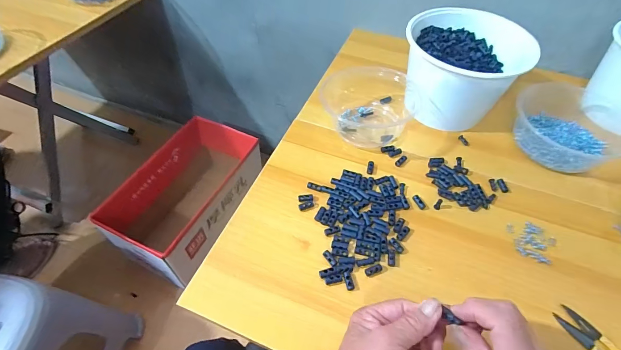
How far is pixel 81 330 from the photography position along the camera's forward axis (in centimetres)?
56.0

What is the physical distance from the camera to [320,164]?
43.0 centimetres

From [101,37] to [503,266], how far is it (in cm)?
115.8

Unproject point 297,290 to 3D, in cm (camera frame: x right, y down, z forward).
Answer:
(-1.3, 11.8, 33.3)

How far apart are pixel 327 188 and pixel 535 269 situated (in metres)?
0.24

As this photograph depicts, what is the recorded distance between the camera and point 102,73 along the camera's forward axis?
1109 millimetres

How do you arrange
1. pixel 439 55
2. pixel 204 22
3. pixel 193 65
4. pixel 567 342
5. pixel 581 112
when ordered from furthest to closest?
pixel 193 65 > pixel 204 22 > pixel 581 112 > pixel 439 55 > pixel 567 342

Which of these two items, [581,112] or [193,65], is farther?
[193,65]

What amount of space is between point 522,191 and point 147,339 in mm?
800

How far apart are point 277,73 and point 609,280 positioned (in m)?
0.68

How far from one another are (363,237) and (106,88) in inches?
46.87

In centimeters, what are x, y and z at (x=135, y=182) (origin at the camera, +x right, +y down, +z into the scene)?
(-41.5, 1.7, 77.2)

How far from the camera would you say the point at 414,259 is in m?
0.35

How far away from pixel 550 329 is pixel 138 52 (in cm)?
113.8

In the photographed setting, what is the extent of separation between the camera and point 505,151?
44.4 centimetres

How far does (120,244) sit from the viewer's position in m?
0.76

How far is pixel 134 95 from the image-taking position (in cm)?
115.7

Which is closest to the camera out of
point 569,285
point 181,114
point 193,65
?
point 569,285

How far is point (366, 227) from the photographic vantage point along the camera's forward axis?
37.0 centimetres

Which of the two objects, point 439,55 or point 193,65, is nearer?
point 439,55

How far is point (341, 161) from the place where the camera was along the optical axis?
434mm

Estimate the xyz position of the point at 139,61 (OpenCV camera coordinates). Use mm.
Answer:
(-537, -356, 1022)

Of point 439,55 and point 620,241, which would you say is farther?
point 439,55
